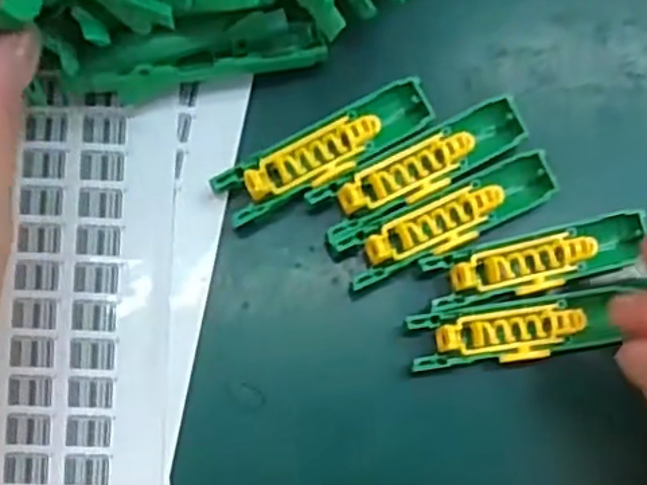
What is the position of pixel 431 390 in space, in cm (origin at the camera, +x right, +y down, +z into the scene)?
(3.7, 5.2, 26.5)

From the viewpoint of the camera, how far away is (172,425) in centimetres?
25.9

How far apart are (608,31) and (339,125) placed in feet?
0.343

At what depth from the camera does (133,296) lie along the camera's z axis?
26.7cm

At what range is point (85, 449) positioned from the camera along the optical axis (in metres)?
0.255

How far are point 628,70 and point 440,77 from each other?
0.220 feet

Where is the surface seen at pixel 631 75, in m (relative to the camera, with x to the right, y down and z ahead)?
(0.109, -0.057, 0.290)

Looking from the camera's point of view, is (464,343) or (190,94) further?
(190,94)

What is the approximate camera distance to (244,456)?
0.259m

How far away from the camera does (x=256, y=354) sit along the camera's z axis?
0.266 meters

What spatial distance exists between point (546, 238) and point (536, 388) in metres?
0.051

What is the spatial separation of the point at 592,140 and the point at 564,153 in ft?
0.040

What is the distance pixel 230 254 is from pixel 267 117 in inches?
2.00

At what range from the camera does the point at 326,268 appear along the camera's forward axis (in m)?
0.273

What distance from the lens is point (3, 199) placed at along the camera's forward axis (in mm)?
208

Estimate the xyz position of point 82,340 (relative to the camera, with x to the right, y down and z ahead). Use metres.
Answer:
(-0.082, 0.034, 0.262)

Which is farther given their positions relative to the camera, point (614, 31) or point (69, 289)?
point (614, 31)

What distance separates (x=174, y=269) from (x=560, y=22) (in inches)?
6.44

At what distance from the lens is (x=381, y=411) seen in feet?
0.864

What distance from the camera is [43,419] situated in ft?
0.840
